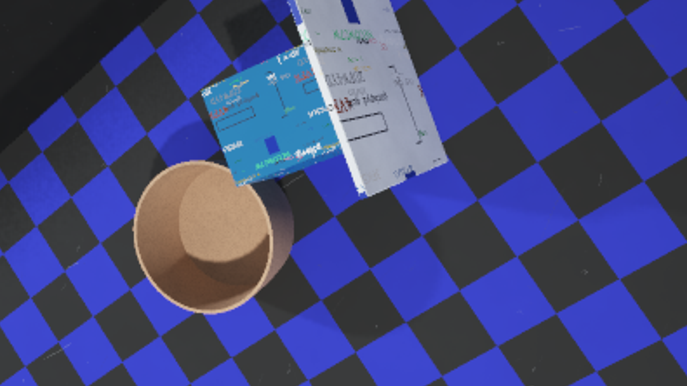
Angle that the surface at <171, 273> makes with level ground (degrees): 86°
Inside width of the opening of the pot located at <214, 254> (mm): 126 millimeters
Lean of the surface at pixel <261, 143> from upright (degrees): 90°
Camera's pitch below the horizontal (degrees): 73°
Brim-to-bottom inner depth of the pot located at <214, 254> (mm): 62 millimeters
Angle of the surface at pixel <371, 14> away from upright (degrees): 18°
